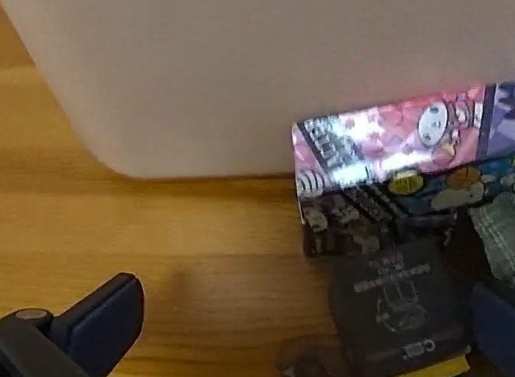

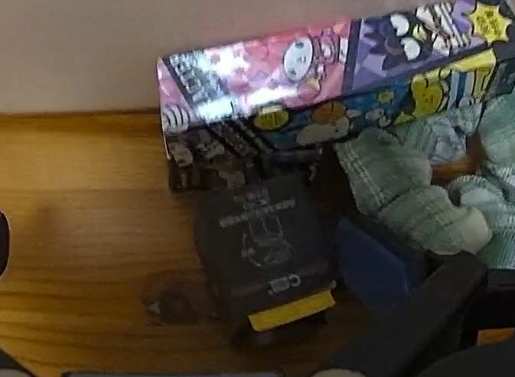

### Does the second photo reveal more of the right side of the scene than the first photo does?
yes

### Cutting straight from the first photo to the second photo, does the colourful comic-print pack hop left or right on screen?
left

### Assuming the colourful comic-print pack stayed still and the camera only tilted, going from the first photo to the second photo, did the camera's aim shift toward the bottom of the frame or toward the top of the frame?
toward the bottom of the frame

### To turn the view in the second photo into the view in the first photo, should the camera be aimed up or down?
up

